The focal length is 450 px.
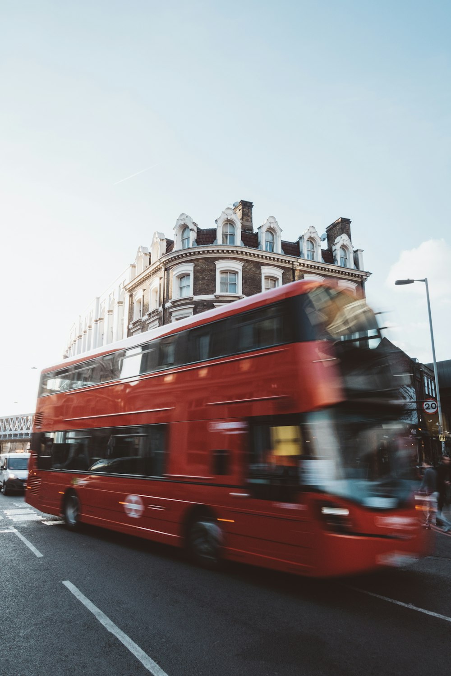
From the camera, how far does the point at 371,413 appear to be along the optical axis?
615 cm

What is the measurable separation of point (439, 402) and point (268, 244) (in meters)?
14.9

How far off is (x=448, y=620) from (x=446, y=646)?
28.9 inches

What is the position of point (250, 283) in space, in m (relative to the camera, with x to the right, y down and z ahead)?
(1.57, -3.45, 28.55)

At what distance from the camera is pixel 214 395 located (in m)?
7.27

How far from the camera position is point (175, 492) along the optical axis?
7770 mm

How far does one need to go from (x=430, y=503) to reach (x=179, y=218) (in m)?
23.4

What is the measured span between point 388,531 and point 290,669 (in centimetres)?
237

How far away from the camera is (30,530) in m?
10.9

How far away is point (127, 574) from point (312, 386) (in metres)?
4.01

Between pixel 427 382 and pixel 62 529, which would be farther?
pixel 427 382

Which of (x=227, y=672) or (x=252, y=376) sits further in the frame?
(x=252, y=376)

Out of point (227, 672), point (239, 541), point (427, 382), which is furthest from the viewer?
point (427, 382)

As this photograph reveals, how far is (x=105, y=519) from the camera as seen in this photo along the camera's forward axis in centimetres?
956

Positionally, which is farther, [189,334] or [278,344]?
[189,334]

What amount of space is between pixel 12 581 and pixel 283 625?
4031mm

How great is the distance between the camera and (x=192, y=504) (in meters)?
7.43

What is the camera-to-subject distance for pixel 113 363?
32.7ft

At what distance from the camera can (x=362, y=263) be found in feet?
110

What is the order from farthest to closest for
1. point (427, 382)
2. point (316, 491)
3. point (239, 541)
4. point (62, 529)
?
1. point (427, 382)
2. point (62, 529)
3. point (239, 541)
4. point (316, 491)

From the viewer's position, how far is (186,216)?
97.1ft

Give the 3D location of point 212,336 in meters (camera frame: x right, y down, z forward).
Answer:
(-0.22, -0.02, 7.64)

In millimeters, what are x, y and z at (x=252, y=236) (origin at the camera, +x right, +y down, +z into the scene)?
(1809, -6854, 30578)
